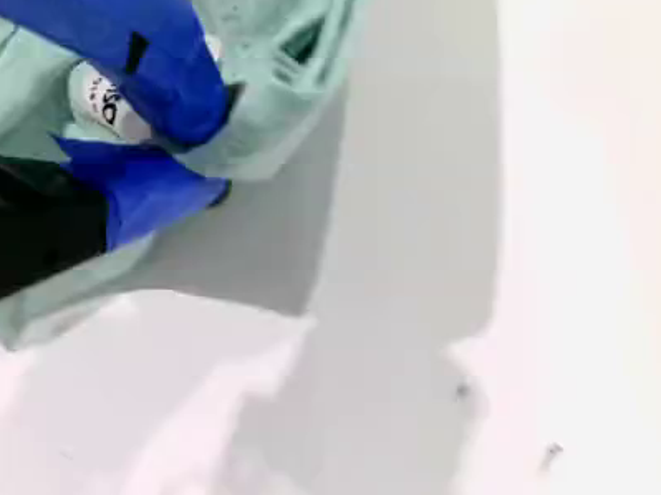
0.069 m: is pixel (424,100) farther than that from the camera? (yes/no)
yes
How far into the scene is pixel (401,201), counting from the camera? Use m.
0.124 m
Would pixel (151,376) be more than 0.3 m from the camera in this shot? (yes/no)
no
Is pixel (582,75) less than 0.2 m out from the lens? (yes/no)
yes
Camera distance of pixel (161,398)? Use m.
0.155 m
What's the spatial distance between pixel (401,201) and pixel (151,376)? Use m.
0.077 m
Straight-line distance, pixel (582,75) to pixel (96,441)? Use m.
0.140 m
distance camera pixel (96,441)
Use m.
0.166 m
